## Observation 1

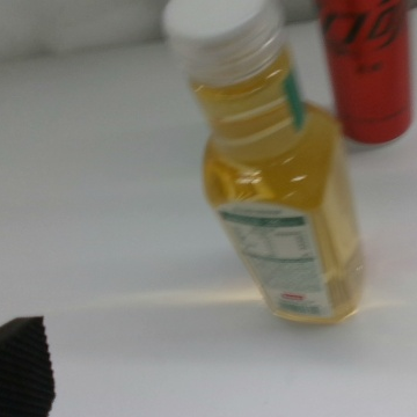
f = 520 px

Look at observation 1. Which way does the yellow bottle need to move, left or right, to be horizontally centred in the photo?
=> Left.
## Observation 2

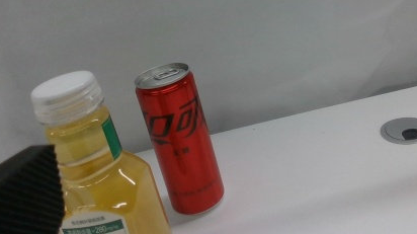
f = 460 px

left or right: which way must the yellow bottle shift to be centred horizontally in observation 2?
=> Right.
